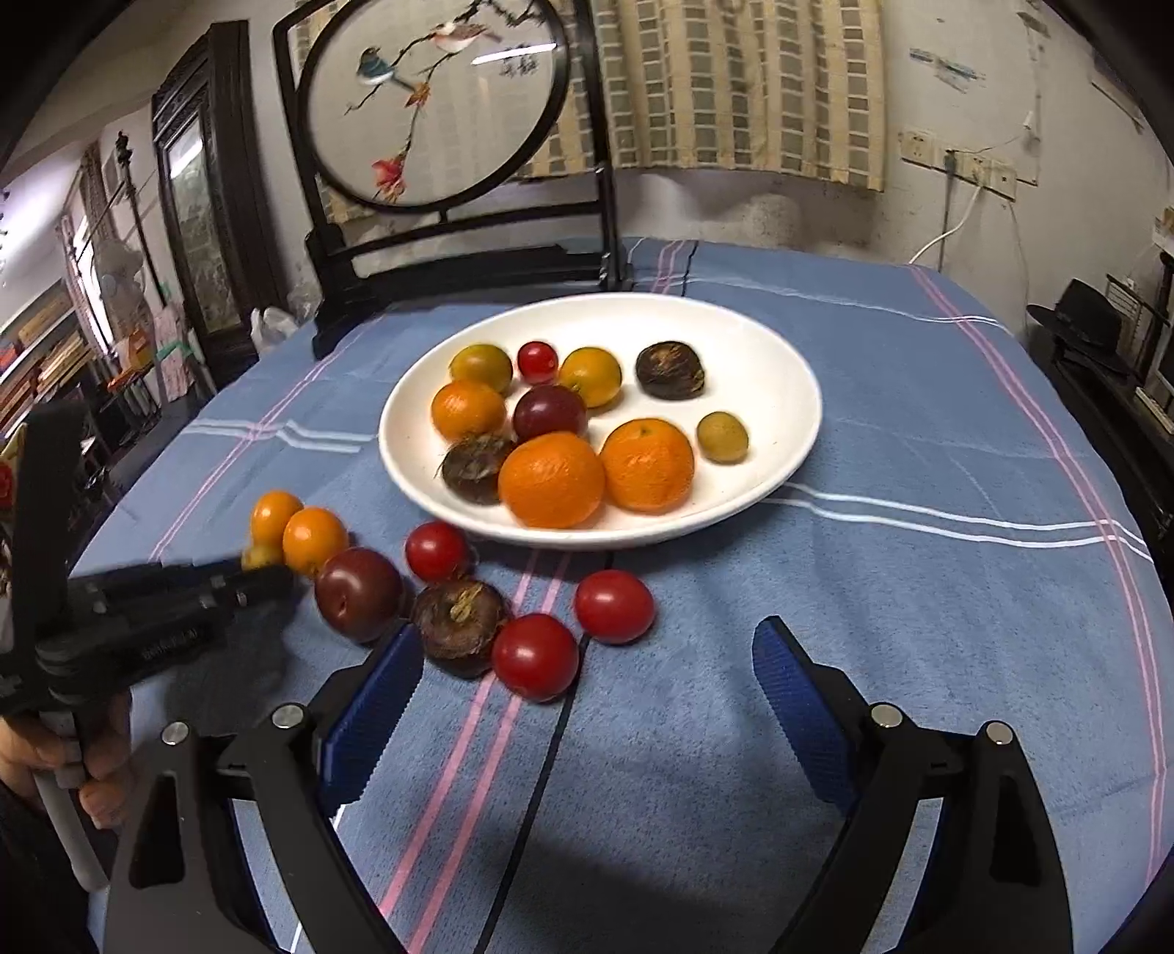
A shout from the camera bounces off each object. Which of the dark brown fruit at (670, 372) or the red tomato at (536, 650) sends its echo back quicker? The red tomato.
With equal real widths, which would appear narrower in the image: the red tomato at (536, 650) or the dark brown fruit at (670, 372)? The dark brown fruit.
